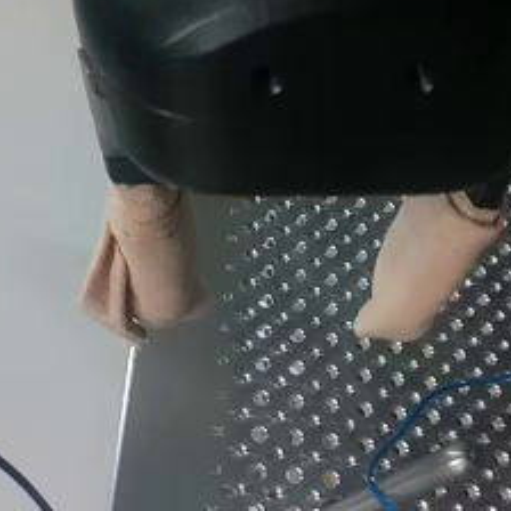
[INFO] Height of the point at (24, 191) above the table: 0cm
